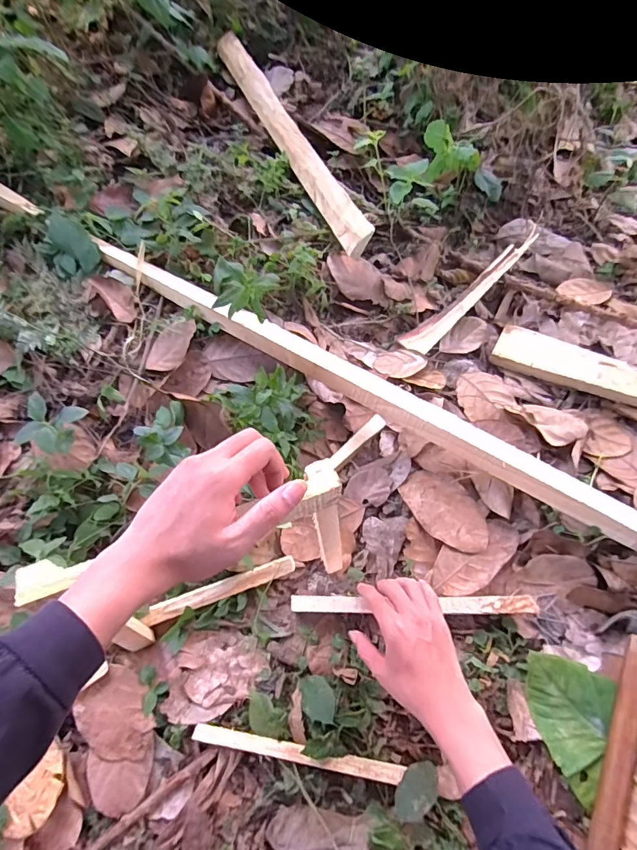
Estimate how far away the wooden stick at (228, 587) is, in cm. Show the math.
Opposite edges: (141, 620), (295, 562)
True size ≈ 20.5 cm
Size in pixels = √((295 - 141)² + (620 - 562)²) = 165 px
Focal length ≈ 460 px
Distance from the camera = focal length × true size / size in pixels = 460 × 20.5 / 165 = 57.2 cm
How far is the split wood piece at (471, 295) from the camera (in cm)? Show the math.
Opposite edges: (404, 348), (538, 236)
True size ≈ 28.7 cm
Size in pixels = √((538 - 404)² + (348 - 236)²) = 175 px
Distance from the camera = focal length × true size / size in pixels = 460 × 28.7 / 175 = 75.4 cm
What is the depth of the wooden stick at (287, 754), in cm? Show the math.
Opposite edges: (193, 730), (403, 777)
True size ≈ 23.2 cm
Size in pixels = √((403 - 193)² + (777 - 730)²) = 215 px
Distance from the camera = focal length × true size / size in pixels = 460 × 23.2 / 215 = 49.6 cm
